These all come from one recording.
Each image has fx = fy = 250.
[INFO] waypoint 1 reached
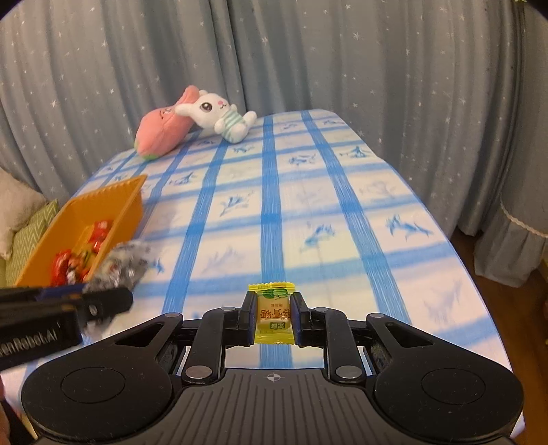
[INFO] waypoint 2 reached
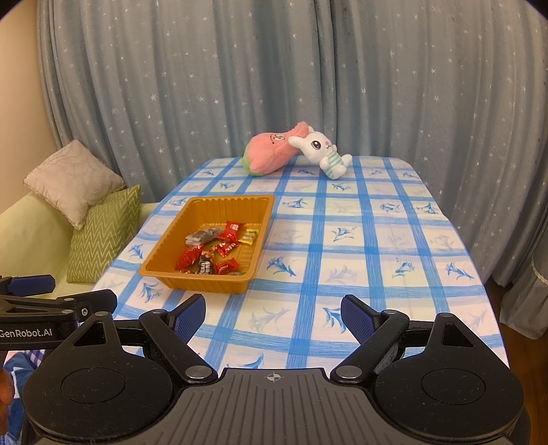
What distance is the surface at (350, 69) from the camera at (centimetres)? 76.2 cm
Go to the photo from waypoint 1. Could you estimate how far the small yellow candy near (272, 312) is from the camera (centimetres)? 13.3 cm
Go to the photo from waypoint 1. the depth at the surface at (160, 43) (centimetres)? 64.6 cm
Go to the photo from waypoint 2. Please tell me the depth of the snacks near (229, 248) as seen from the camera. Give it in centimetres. 52.9 cm
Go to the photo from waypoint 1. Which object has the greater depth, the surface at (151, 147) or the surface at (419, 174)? the surface at (419, 174)
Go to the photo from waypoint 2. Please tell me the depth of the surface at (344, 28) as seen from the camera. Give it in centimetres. 66.8 cm
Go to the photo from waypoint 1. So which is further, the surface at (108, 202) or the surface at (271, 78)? the surface at (271, 78)
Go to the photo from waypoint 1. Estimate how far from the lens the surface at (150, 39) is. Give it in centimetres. 60.6 cm
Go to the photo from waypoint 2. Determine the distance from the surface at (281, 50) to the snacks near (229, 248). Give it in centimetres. 80.8 cm
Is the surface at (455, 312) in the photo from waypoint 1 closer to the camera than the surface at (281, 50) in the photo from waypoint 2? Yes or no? yes
